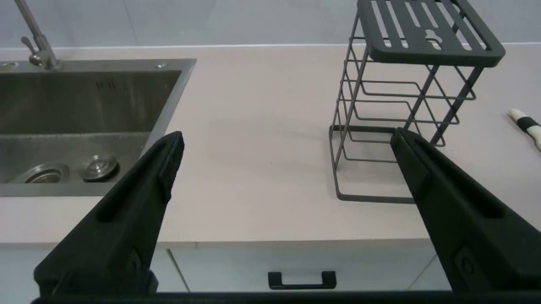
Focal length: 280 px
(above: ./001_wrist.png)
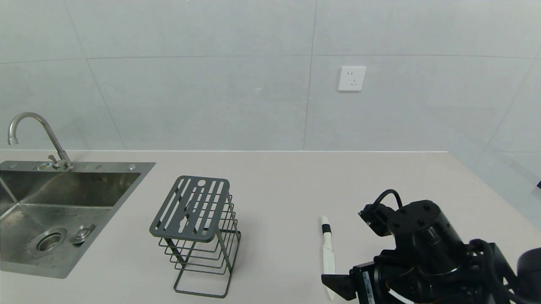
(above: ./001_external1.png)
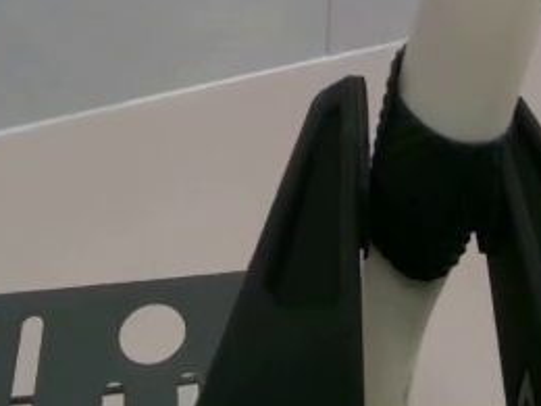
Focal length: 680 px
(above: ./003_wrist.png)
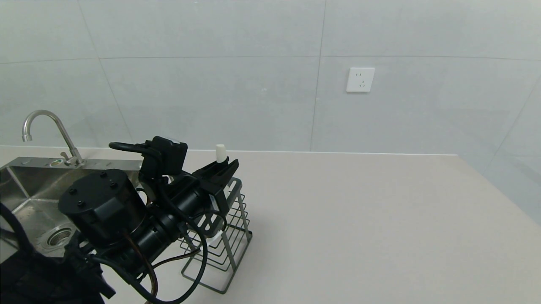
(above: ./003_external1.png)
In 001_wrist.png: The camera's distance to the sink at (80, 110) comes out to 68.3 cm.
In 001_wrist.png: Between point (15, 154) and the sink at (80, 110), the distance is 19.2 cm.
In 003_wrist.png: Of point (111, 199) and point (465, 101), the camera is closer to point (465, 101).
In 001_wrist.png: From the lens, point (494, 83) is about 60.5 cm away.
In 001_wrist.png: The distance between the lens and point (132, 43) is 74.0 cm.
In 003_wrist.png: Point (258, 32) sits 63.1 cm from the camera.
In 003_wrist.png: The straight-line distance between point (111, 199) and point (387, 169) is 47.2 cm.
